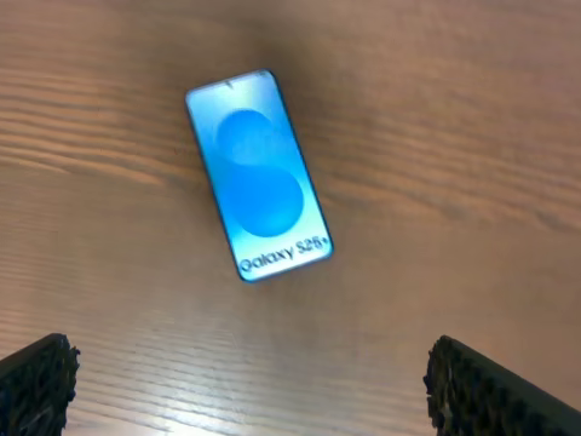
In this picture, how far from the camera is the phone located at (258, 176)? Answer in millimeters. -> 301 millimeters
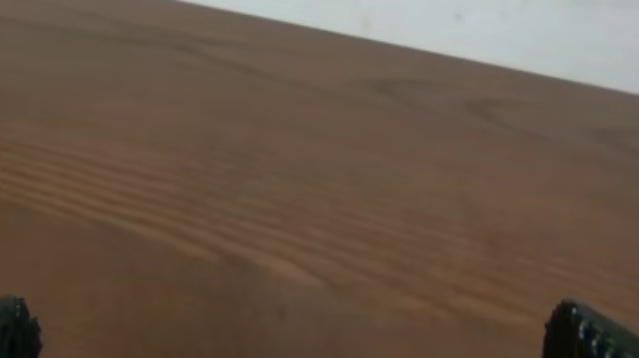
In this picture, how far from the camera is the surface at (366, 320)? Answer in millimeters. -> 314 millimeters
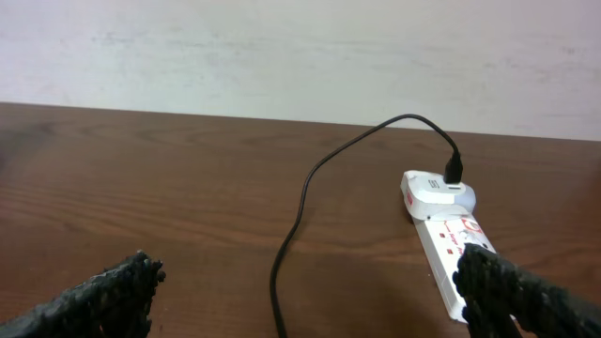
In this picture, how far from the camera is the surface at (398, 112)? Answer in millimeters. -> 597 millimeters
